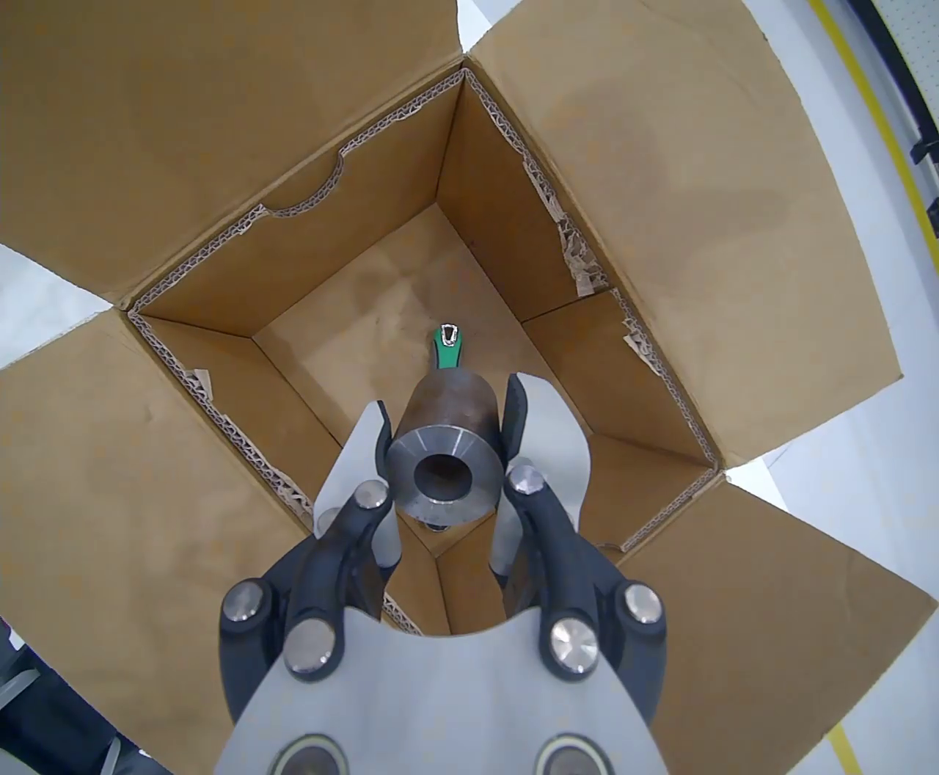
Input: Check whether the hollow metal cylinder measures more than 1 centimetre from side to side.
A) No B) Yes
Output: B)
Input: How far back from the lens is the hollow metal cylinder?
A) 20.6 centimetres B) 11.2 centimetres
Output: B)
